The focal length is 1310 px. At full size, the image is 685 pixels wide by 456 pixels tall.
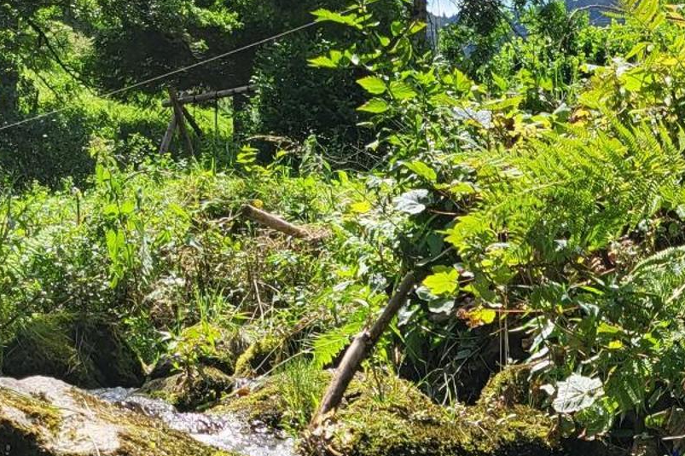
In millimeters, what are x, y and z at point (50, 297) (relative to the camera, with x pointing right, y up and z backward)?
(-2136, -528, -10061)

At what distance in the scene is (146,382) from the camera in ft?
31.0

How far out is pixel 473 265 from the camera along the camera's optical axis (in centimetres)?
537

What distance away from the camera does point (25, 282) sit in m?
10.1

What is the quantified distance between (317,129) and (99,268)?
37.6 feet

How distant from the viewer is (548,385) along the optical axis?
18.3ft

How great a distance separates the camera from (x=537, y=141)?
5001 millimetres

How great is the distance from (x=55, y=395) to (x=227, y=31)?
973 inches

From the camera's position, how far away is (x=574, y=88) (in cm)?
696

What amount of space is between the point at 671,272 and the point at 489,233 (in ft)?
3.20

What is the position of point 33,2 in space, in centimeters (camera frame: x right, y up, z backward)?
(-479, 351, -2193)

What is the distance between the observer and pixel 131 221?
1053 cm

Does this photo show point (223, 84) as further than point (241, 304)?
Yes

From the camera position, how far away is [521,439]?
6.35 m

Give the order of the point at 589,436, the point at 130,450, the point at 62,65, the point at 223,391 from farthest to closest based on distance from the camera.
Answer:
the point at 62,65 → the point at 223,391 → the point at 130,450 → the point at 589,436

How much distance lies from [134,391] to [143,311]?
106 centimetres

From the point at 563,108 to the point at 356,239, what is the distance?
1.75 metres

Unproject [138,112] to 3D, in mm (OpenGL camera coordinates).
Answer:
(-5032, 2852, -34303)

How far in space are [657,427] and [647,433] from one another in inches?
12.9

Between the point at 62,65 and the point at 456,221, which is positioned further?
the point at 62,65

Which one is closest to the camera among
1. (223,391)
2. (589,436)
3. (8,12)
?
(589,436)

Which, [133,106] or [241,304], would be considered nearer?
[241,304]

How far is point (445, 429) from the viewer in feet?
21.3
